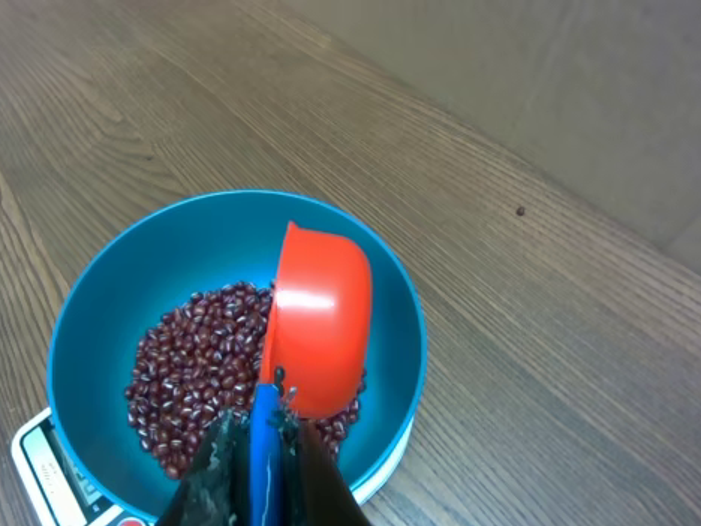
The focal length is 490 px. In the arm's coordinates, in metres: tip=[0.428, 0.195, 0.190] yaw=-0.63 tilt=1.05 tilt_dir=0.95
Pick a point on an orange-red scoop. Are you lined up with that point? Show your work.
Orange-red scoop: pixel (318, 324)
Going straight down, the gripper lands at: (278, 446)
Offset right in the image ≈ 0.011 m
Offset up in the image ≈ 0.044 m
Image right, in the arm's axes = (cos(yaw), sin(yaw)) = (cos(-0.63), sin(-0.63)) = (0.808, -0.589)
Image up, in the arm's axes = (-sin(yaw), cos(yaw)) = (0.589, 0.808)
Move = offset right × image right + offset up × image up = 0.011 × (0.808, -0.589) + 0.044 × (0.589, 0.808) = (0.035, 0.029) m
Target = tip + move = (0.428, 0.195) + (0.035, 0.029) = (0.463, 0.224) m
Distance to move = √(0.035² + 0.029²) = 0.045 m
Lined up (within 0.02 m)? 0.045 ≥ 0.02, so no
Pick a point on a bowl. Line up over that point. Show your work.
Bowl: pixel (201, 246)
Going straight down, the gripper lands at: (278, 446)
Offset right in the image ≈ -0.048 m
Offset up in the image ≈ 0.148 m
Image right, in the arm's axes = (cos(yaw), sin(yaw)) = (cos(-0.63), sin(-0.63)) = (0.808, -0.589)
Image up, in the arm's axes = (-sin(yaw), cos(yaw)) = (0.589, 0.808)
Move = offset right × image right + offset up × image up = -0.048 × (0.808, -0.589) + 0.148 × (0.589, 0.808) = (0.048, 0.148) m
Target = tip + move = (0.428, 0.195) + (0.048, 0.148) = (0.476, 0.343) m
Distance to move = √(0.048² + 0.148²) = 0.156 m
Lined up to begin with (within 0.02 m)? 0.156 ≥ 0.02, so no
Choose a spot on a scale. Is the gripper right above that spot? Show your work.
Scale: pixel (78, 516)
Going straight down, the gripper lands at: (278, 446)
Offset right in the image ≈ -0.106 m
Offset up in the image ≈ 0.014 m (measured in the arm's xy plane; from this camera angle, the point appears below the landing spot)
Image right, in the arm's axes = (cos(yaw), sin(yaw)) = (cos(-0.63), sin(-0.63)) = (0.808, -0.589)
Image up, in the arm's axes = (-sin(yaw), cos(yaw)) = (0.589, 0.808)
Move = offset right × image right + offset up × image up = -0.106 × (0.808, -0.589) + 0.014 × (0.589, 0.808) = (-0.077, 0.074) m
Target = tip + move = (0.428, 0.195) + (-0.077, 0.074) = (0.351, 0.269) m
Distance to move = √((-0.077)² + 0.074²) = 0.107 m
Lined up (within 0.02 m)? 0.107 ≥ 0.02, so no
